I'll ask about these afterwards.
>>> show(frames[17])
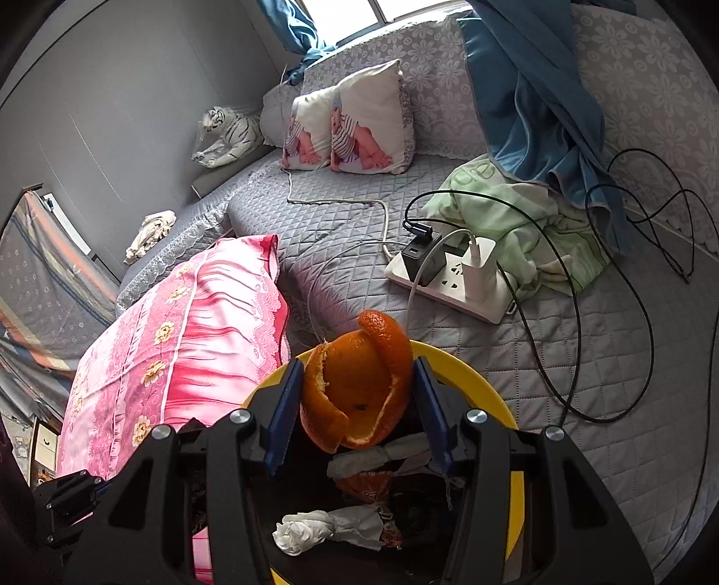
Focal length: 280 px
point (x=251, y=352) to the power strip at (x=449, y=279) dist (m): 0.299
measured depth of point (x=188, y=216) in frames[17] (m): 1.561
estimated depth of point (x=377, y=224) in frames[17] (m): 0.586
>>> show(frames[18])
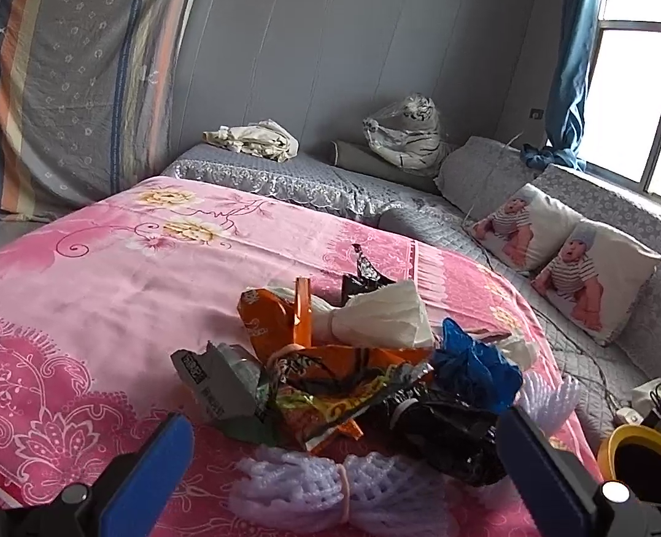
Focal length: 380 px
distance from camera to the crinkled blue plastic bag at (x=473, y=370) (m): 0.267
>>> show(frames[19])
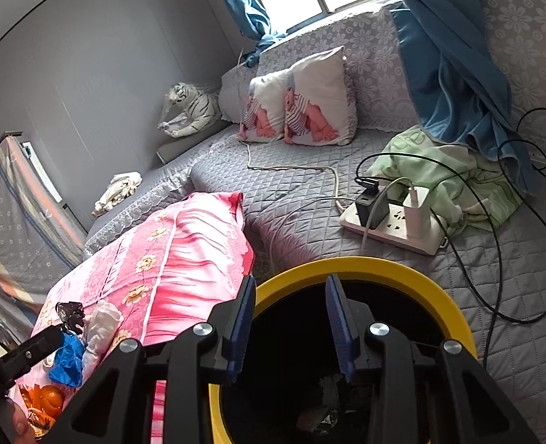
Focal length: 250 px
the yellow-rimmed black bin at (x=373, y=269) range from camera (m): 0.255
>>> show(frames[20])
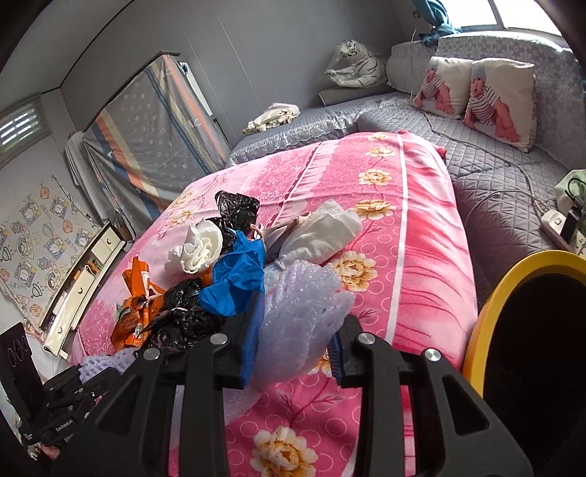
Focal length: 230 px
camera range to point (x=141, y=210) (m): 2.257
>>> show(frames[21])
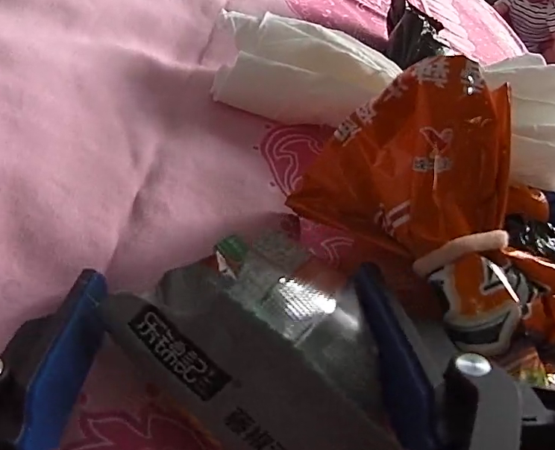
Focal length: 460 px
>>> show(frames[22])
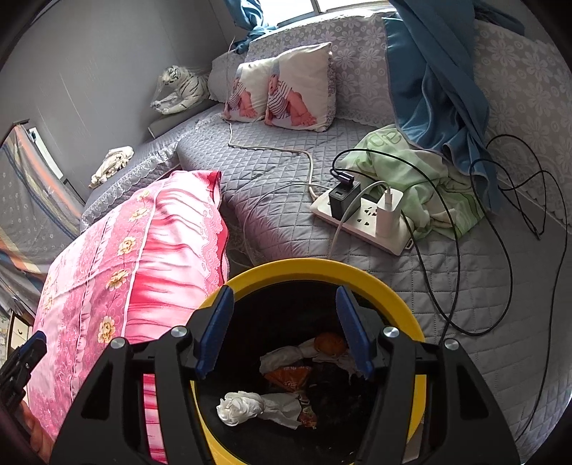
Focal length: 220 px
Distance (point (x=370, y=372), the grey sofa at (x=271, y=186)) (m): 0.521
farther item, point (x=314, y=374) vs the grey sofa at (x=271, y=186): grey sofa at (x=271, y=186)
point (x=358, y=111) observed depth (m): 0.734
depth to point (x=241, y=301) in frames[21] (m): 0.093
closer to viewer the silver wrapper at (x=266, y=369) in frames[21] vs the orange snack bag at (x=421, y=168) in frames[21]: silver wrapper
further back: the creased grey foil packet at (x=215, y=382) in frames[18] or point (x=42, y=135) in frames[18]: point (x=42, y=135) in frames[18]
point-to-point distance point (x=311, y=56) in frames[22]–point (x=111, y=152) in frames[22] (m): 1.839
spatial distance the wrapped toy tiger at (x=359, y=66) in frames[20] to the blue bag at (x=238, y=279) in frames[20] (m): 2.245
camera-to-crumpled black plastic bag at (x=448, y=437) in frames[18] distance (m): 0.201
